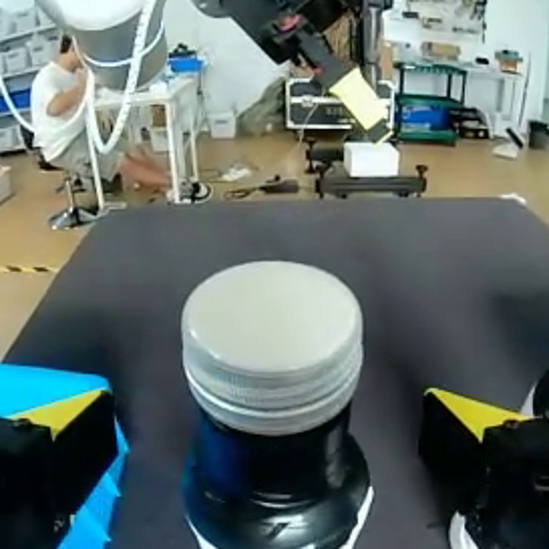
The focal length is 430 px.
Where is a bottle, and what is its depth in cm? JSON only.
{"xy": [276, 477], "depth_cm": 9.2}
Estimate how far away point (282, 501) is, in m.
0.097
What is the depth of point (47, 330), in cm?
36.8
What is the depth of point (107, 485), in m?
0.214
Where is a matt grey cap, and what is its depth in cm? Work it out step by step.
Position in the image: (272, 330)
Endpoints: (184, 348), (360, 348)
Size in the image = 360 − 184 = 176 px
Real size ≈ 3.6 cm
Distance = focal length × real size / size in the image = 430 × 3.6 / 176 = 8.8 cm
